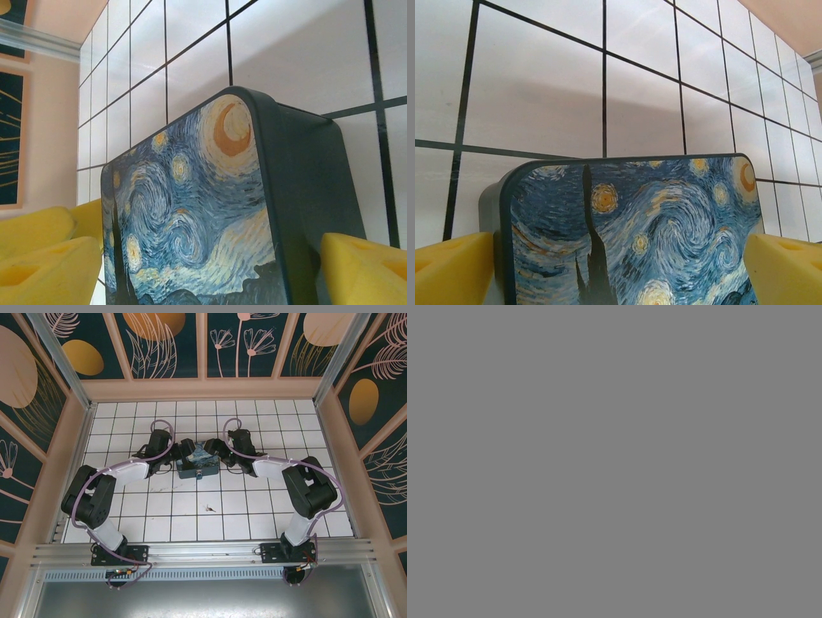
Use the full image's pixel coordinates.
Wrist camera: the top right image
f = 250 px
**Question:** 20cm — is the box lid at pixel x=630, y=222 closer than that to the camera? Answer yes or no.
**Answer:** yes

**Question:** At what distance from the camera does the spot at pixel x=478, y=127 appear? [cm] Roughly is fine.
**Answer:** 15

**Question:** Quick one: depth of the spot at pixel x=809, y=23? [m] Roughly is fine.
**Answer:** 0.52

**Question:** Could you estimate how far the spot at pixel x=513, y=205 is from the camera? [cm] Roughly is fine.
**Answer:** 8

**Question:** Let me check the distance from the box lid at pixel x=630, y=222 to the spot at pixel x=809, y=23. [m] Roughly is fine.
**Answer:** 0.65

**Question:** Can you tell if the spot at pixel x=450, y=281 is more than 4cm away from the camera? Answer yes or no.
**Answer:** yes

